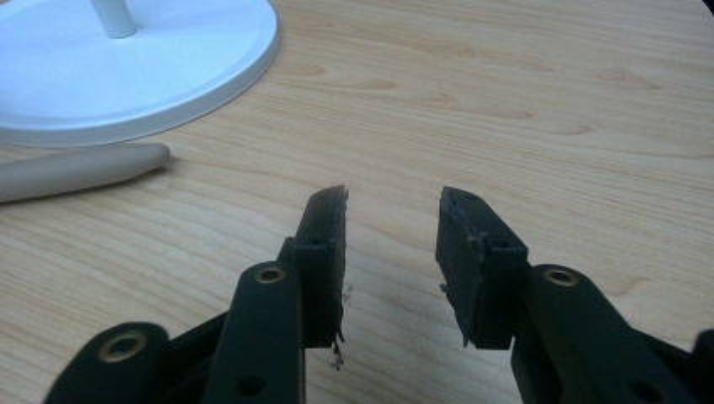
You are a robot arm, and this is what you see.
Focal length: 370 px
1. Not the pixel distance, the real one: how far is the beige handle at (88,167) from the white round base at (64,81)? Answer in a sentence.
As the crow flies, the beige handle at (88,167) to the white round base at (64,81) is 8.7 cm.
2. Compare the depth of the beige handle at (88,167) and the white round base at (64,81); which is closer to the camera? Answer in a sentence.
Between the beige handle at (88,167) and the white round base at (64,81), the one that comes first in depth is the beige handle.
